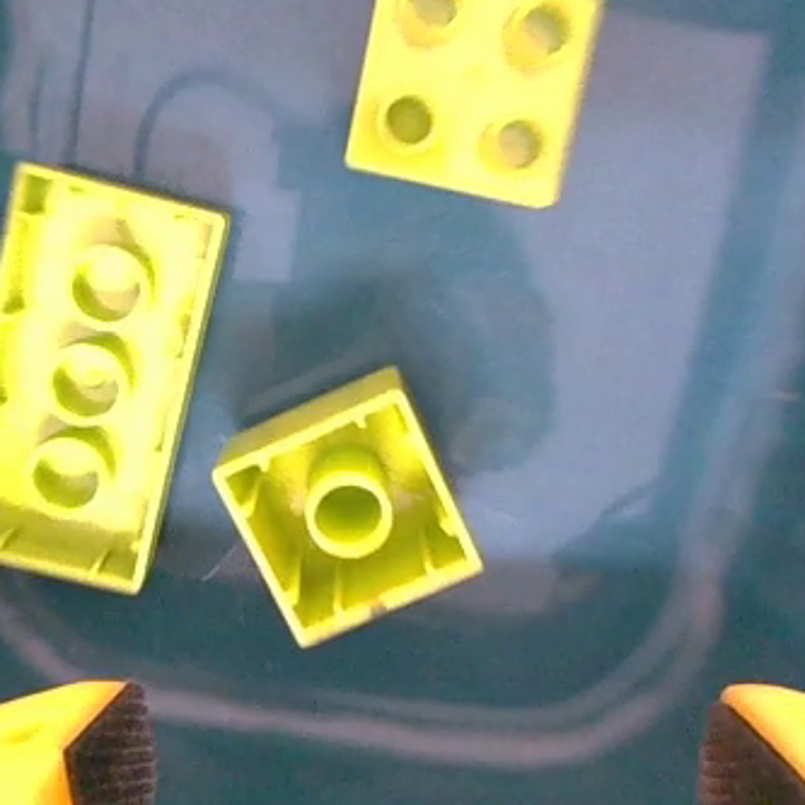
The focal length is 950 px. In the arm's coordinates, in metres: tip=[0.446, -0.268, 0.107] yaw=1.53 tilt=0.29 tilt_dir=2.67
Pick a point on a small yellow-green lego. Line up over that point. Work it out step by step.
Small yellow-green lego: pixel (337, 496)
Spot straight below the gripper: (385, 535)
Gap right in the image ≈ -0.007 m
Gap up in the image ≈ 0.004 m
Image right, in the arm's axes = (cos(yaw), sin(yaw)) = (cos(1.53), sin(1.53)) = (0.041, 0.999)
Image up, in the arm's axes = (-sin(yaw), cos(yaw)) = (-0.999, 0.041)
Move = gap right × image right + gap up × image up = -0.007 × (0.041, 0.999) + 0.004 × (-0.999, 0.041) = (-0.004, -0.007) m
Goal = tip + move = (0.446, -0.268) + (-0.004, -0.007) = (0.442, -0.275) m
Length of the move = √((-0.004)² + (-0.007)²) = 0.008 m
Lined up already (within 0.02 m)? 0.008 < 0.02, so yes
